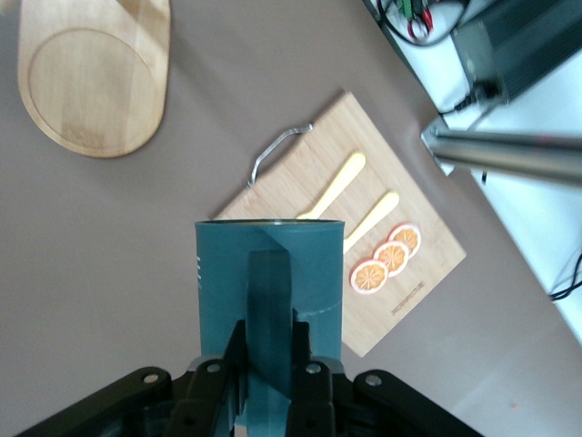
please estimate depth for the handle at (270, 300)
(Unit: cm)
13.1 cm
How far does the point at (68, 209) lie from the point of view of this shot (cm)?
40.2 cm
From the camera, how far is the point at (3, 204) (cm)?
38.2 cm
Which of the point at (426, 115) and the cup at (270, 264) is the camera farther from?
the point at (426, 115)
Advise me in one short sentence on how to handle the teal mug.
Grip it firmly but gently by its handle and keep it upright.
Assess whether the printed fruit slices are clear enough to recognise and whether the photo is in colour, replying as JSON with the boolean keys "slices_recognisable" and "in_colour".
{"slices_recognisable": true, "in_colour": true}
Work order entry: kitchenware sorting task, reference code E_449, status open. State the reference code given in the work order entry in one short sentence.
The reference code is E_449.
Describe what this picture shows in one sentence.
A black gripper is at a teal mug above a grey surface, with a wooden board decorated with orange slices, another wooden board with a round recess, and some electronic equipment and cables nearby.
